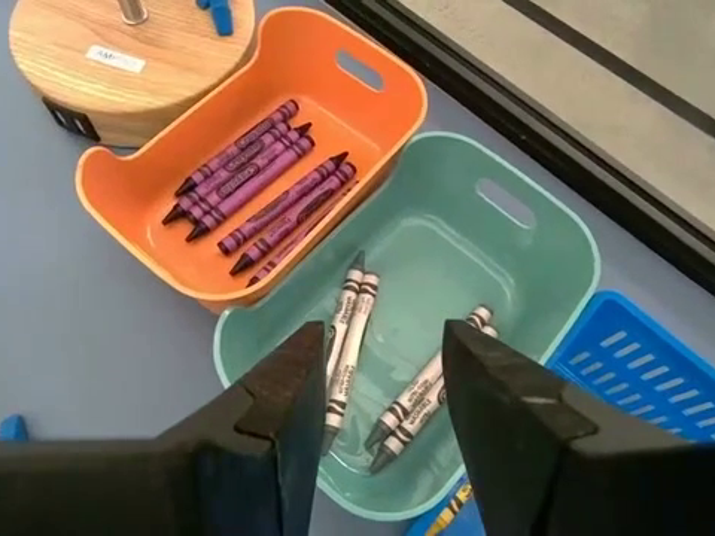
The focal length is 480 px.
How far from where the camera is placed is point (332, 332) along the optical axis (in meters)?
0.239

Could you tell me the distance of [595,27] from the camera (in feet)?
4.944

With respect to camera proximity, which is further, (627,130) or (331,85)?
(627,130)

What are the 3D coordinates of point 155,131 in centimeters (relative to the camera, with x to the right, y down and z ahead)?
(-11.3, -7.6, 26.5)

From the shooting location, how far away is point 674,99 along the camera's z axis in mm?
1421

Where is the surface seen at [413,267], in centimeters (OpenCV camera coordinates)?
(3.0, 0.0, 26.2)

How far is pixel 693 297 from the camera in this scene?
0.903 ft

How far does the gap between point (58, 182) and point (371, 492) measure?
0.234 m

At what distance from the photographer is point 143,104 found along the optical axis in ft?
0.824

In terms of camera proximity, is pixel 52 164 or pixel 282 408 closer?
pixel 282 408

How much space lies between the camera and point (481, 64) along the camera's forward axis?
307 mm

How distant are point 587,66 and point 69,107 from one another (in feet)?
4.977

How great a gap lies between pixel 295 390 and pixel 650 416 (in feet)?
0.723

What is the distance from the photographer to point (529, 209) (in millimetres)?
242

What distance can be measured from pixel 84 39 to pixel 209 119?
3.49 inches

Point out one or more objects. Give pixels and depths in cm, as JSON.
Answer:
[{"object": "green tray", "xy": [408, 335], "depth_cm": 24.7}, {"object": "orange tray", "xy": [332, 110], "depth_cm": 29.0}, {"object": "pale crayons", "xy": [344, 335], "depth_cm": 23.8}]

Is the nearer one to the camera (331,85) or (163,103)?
(163,103)

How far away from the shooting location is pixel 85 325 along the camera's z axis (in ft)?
0.773
